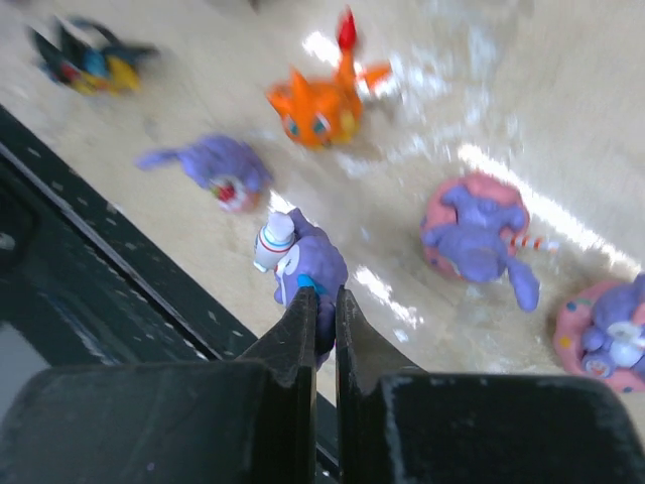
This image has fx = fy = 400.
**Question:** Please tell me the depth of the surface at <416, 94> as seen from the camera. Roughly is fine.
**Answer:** ~10 in

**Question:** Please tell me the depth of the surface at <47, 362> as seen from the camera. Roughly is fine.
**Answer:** ~13 in

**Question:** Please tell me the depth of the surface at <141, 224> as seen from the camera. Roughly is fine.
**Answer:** ~12 in

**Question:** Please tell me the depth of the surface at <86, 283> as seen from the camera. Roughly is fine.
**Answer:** ~13 in

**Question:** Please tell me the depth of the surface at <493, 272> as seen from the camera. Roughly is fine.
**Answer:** ~6 in

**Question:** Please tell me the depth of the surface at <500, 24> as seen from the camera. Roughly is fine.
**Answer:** ~9 in

